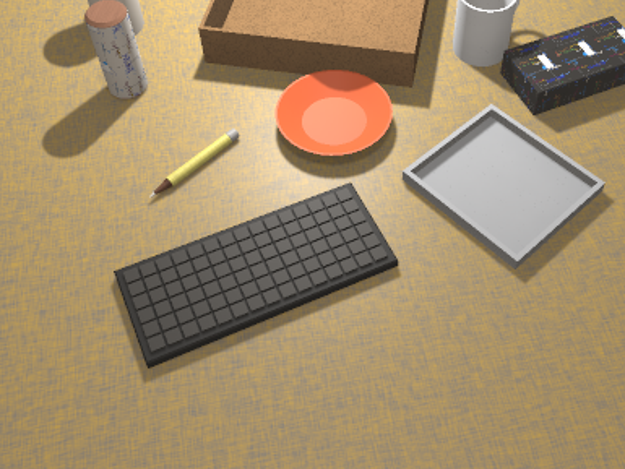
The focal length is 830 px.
For this image, is the mug seen at [484, 28] less than 240 cm away from the camera? (Y/N)
=> Y
For this image, is the marker seen at [197, 161] less than 200 cm away from the camera? (Y/N)
=> Y
For this image, is the box seen at [573, 65] less than 170 cm away from the camera? (Y/N)
=> Y
For this image, is point [28, 60] less than 190 cm away from the camera? (Y/N)
=> Y
For this image, is point [241, 0] less than 210 cm away from the camera? (Y/N)
=> Y
